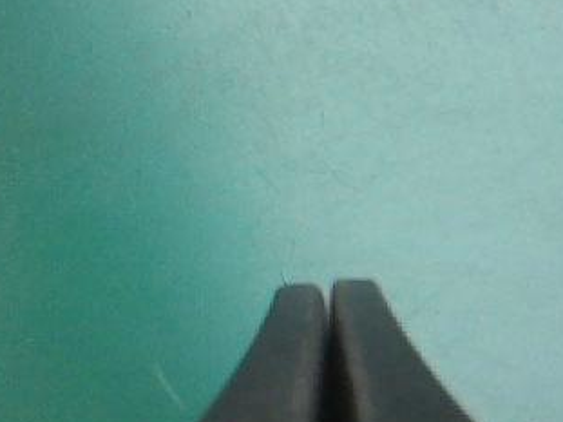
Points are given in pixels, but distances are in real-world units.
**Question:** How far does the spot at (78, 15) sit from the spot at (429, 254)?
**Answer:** 0.179m or so.

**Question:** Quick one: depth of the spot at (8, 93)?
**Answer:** Estimated at 0.371m.

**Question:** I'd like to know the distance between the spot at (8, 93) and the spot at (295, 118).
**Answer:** Just about 0.120m.

